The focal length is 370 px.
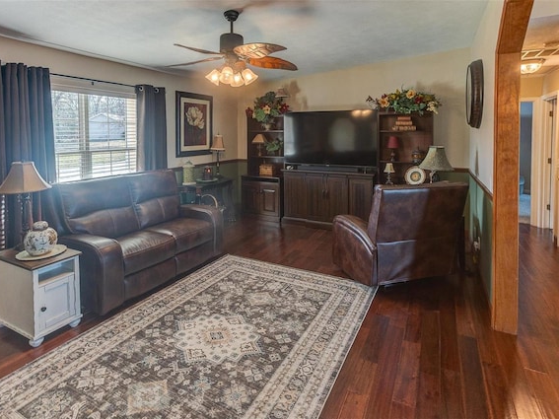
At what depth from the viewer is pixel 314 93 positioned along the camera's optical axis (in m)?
6.25

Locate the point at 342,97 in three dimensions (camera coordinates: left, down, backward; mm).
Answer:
(-1019, -1815, -6036)

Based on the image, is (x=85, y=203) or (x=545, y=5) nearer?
(x=545, y=5)

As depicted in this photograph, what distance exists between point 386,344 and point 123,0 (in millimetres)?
3175

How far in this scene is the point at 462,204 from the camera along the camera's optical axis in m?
3.44

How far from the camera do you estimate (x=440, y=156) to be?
13.6ft

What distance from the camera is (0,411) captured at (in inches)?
76.8

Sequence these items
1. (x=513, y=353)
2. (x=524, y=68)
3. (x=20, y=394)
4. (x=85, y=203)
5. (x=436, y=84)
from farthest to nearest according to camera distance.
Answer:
(x=436, y=84), (x=524, y=68), (x=85, y=203), (x=513, y=353), (x=20, y=394)

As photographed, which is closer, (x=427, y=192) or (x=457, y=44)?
(x=427, y=192)

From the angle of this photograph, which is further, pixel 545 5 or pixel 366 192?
pixel 366 192

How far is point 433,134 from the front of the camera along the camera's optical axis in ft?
17.8

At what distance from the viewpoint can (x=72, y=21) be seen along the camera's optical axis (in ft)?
10.2

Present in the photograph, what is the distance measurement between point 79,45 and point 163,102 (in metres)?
1.40

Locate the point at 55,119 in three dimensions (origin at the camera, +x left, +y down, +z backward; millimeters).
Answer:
(2363, -947, -3908)

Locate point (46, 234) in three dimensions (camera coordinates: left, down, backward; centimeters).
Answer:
(178, 19, -284)

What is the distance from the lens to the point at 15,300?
272 centimetres

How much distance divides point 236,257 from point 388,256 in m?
1.85

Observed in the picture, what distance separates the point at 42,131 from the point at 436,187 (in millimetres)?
3716

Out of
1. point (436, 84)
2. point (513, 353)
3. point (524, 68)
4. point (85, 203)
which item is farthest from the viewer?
point (436, 84)

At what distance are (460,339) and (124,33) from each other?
12.7ft

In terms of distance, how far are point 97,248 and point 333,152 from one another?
3905 mm

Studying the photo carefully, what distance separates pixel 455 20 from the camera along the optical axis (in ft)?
12.4

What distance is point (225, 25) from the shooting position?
3.49 metres
